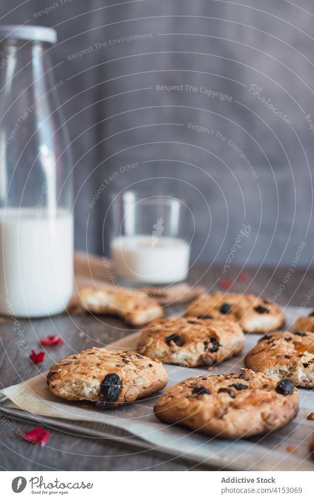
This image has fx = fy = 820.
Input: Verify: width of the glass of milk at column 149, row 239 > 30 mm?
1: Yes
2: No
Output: 1
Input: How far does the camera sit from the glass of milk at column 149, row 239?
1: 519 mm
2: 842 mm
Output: 2
